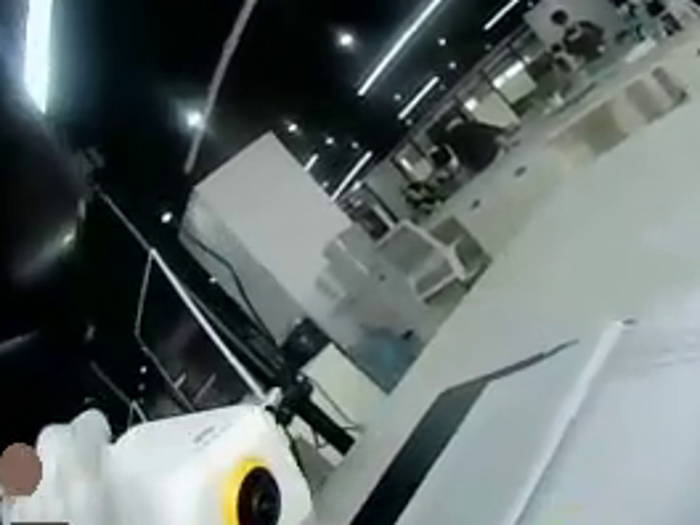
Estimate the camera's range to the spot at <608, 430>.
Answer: 26.4 cm
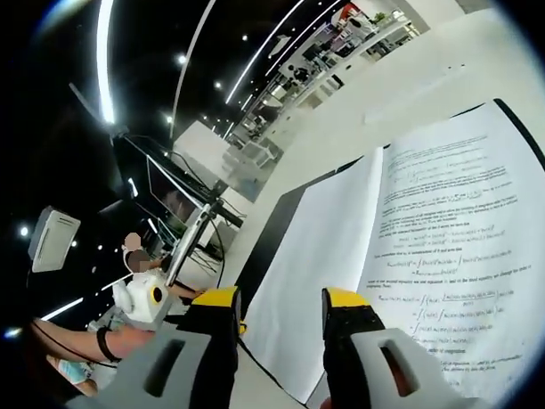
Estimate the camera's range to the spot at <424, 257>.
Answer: 9.8 cm
